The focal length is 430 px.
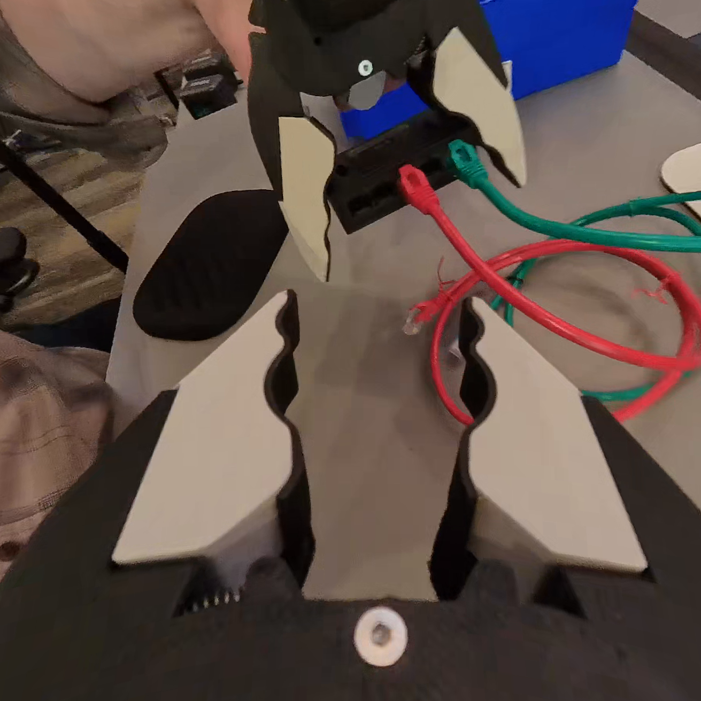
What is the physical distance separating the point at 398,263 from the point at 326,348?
3.78 inches

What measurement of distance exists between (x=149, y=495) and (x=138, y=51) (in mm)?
332

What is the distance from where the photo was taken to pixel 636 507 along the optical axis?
66 millimetres

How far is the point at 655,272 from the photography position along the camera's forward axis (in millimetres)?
260

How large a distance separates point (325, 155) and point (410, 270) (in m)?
0.156

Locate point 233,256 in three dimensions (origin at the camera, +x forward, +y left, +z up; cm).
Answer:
(40.9, 10.8, 8.9)

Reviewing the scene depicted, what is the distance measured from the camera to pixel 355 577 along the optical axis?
0.805ft

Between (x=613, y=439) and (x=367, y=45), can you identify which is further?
(x=367, y=45)

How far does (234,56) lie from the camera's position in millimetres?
227

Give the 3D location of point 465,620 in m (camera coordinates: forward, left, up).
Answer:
(0.051, -0.014, -0.032)

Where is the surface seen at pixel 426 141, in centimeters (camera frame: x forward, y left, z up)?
(22.3, -4.1, 11.1)

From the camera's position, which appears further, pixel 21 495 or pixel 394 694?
pixel 21 495

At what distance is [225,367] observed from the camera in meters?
0.101

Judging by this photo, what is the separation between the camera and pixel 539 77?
40.8 centimetres

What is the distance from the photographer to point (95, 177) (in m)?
2.438

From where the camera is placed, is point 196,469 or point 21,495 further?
point 21,495

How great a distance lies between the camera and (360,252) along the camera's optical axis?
384 mm

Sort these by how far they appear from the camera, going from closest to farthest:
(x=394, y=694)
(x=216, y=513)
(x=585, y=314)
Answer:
(x=394, y=694), (x=216, y=513), (x=585, y=314)

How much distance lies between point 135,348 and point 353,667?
1.364 ft

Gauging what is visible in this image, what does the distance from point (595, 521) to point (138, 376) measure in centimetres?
39.4

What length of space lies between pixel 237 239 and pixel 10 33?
200 mm

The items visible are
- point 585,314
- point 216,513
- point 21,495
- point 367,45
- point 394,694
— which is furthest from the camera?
point 585,314

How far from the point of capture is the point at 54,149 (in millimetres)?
2861
